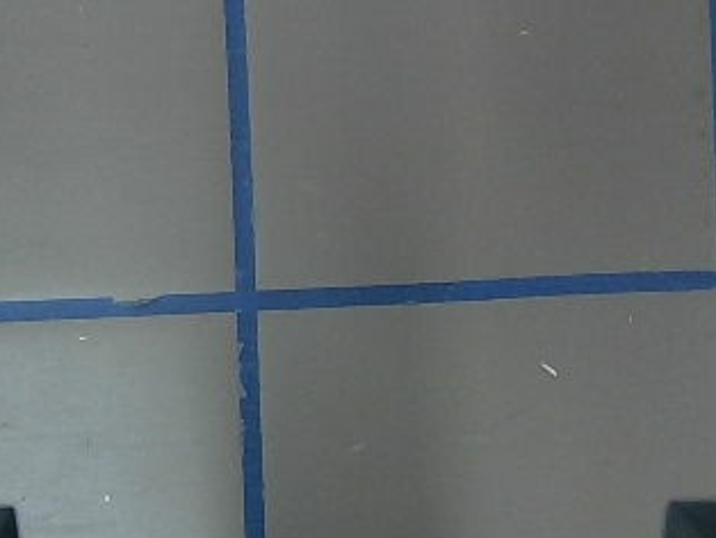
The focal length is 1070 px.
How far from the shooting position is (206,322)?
0.51 m

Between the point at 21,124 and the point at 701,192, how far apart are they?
1.096 feet

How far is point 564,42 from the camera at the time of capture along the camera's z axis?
21.07 inches

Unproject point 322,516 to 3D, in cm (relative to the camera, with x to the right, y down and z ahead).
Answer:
(-1.7, 12.0, 51.8)

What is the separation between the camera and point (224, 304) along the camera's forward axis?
20.13 inches

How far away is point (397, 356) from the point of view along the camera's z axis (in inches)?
20.59

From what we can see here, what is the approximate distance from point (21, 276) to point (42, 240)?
2.0 cm

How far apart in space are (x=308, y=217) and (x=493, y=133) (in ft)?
0.33

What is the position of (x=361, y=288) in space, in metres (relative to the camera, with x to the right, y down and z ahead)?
(0.001, 0.009, 0.521)

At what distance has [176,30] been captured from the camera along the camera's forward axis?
50.9 cm

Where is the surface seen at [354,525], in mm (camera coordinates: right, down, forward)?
(-2, 125, 520)

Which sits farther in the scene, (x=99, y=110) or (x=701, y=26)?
(x=701, y=26)

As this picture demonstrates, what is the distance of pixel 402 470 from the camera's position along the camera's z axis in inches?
20.60

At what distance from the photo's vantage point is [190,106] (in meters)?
0.51

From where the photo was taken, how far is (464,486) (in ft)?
1.73

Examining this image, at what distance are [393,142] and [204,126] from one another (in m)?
0.09

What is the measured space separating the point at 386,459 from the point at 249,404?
7.2 cm

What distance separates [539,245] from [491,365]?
2.51 inches

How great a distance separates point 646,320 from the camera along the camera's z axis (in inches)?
21.29
